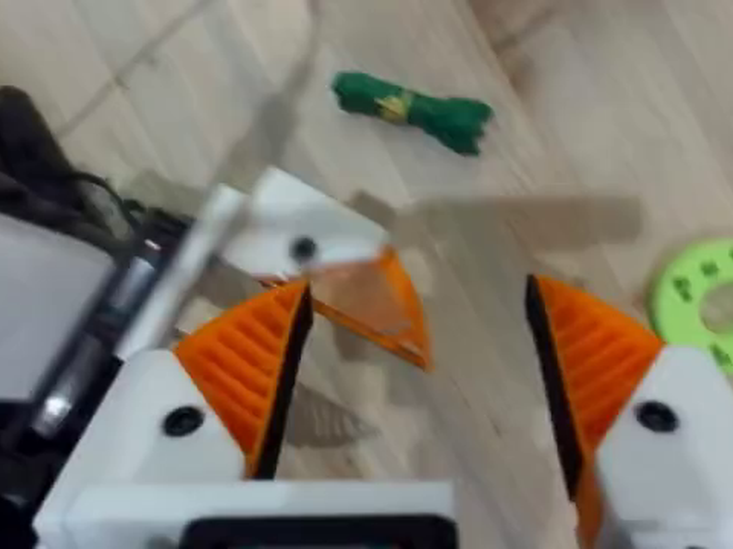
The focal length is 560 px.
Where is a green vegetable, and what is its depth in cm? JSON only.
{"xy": [413, 107], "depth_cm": 34.8}
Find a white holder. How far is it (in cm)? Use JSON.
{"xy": [300, 229], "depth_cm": 21.0}
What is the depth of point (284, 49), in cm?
37.2
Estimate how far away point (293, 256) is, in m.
0.211
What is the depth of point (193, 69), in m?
0.379
